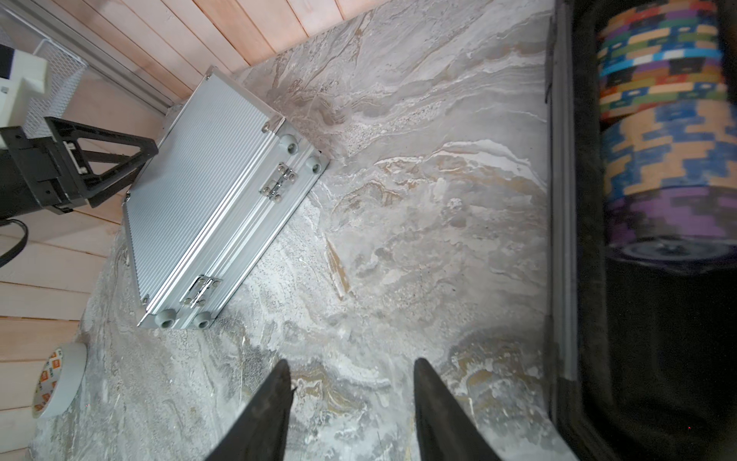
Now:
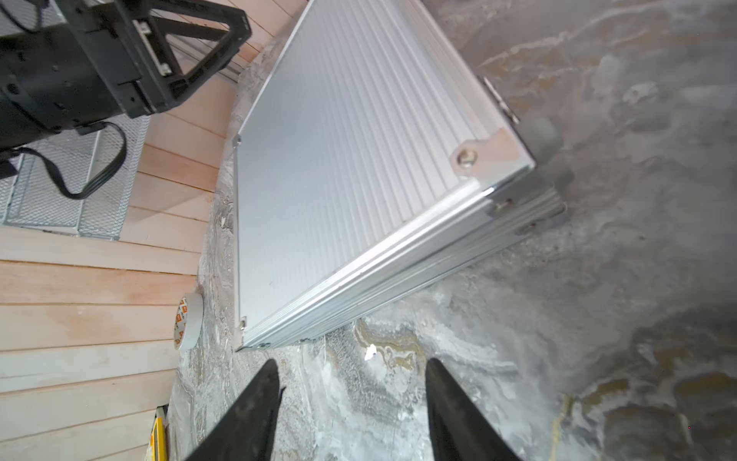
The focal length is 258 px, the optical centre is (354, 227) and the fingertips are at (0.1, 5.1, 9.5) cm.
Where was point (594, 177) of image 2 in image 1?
[433, 250]
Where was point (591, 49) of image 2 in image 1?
[433, 171]
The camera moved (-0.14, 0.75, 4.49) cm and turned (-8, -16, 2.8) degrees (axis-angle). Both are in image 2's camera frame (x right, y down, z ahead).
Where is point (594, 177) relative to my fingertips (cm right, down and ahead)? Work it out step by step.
Same point in image 1: (433, 250)
Lens distortion: small
Corrected for the turn = (433, 250) rotated by (8, 16, -2.8) degrees = (522, 208)
Disparity in x = 522 − 594 = -72 px
Pixels from centre = 522 − 354 = 168 px
Depth = (focal length × move right − pixels from centre × move ahead) / disparity = (258 × (-0.14) − 168 × 4.49) / (-72) = (-36.12 − 754.32) / (-72) = -790.44 / (-72) = 11.0 cm
Right of the camera = (x − centre x) × depth / focal length = (594 − 354) × 11.0 / 258 = 10.2 cm
Down from the camera = (y − centre y) × depth / focal length = (177 − 227) × 11.0 / 258 = -2.1 cm
From the fingertips = (right, down, depth) − fingertips = (10.2, -2.1, 11.0) − (0.1, 5.1, 9.5) = (10.1, -7.2, 1.5) cm
Between the fingers? no
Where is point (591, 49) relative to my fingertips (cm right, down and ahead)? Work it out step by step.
Same point in image 1: (433, 171)
Lens distortion: small
Corrected for the turn = (433, 171) rotated by (8, 16, -2.8) degrees = (523, 114)
Disparity in x = 523 − 591 = -68 px
Pixels from centre = 523 − 354 = 169 px
Depth = (focal length × move right − pixels from centre × move ahead) / disparity = (258 × (-0.14) − 169 × 4.49) / (-68) = (-36.12 − 758.81) / (-68) = -794.93 / (-68) = 11.7 cm
Right of the camera ≈ 10.9 cm
Down from the camera ≈ -7.6 cm
From the fingertips = (right, down, depth) − fingertips = (10.9, -7.6, 11.7) − (0.1, 5.1, 9.5) = (10.8, -12.7, 2.2) cm
Between the fingers? no
